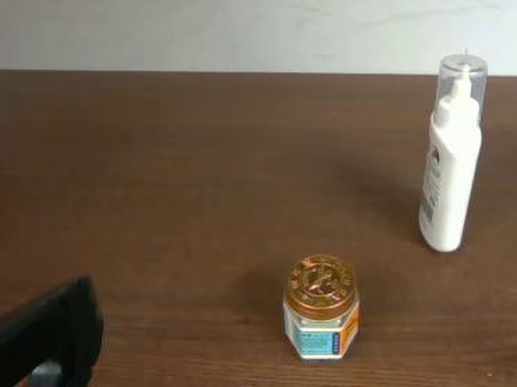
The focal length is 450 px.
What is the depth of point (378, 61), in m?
0.63
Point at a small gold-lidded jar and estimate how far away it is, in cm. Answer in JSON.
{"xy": [319, 290], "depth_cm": 25.5}
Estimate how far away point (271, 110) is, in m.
0.54
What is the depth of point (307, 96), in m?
0.58
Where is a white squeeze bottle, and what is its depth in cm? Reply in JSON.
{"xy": [456, 138], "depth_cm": 29.8}
